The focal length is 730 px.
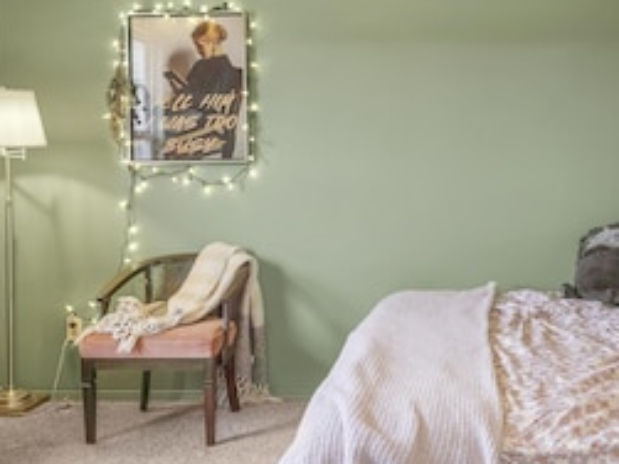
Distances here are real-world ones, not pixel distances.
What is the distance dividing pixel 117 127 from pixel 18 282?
0.98 meters

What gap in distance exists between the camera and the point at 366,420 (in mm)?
1888

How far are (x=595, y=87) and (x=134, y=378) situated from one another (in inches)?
112

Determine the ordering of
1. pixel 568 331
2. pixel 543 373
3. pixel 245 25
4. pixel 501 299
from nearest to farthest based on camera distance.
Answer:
pixel 543 373, pixel 568 331, pixel 501 299, pixel 245 25

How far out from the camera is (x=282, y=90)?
152 inches

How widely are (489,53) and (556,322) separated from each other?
152 cm

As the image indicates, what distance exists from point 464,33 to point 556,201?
100 cm

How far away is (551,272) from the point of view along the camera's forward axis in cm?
372

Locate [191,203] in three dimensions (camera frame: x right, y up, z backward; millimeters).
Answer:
(-595, 167, -3999)

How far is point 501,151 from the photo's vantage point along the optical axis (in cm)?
368

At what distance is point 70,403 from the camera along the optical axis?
4.08 m

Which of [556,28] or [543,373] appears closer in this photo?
[543,373]

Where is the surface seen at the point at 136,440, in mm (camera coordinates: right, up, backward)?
(-732, -906, -3532)

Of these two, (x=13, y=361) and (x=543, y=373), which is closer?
(x=543, y=373)

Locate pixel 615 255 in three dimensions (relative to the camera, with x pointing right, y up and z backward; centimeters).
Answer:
(143, -11, -325)

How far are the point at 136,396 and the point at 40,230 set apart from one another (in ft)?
3.31

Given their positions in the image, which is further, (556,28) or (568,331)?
(556,28)

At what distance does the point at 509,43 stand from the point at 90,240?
2443mm

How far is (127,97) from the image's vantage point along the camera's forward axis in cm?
397

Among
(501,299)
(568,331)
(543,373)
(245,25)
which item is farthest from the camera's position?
(245,25)

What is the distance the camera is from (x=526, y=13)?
3579mm

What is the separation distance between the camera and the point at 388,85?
3.75 m

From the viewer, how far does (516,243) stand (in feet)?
12.2
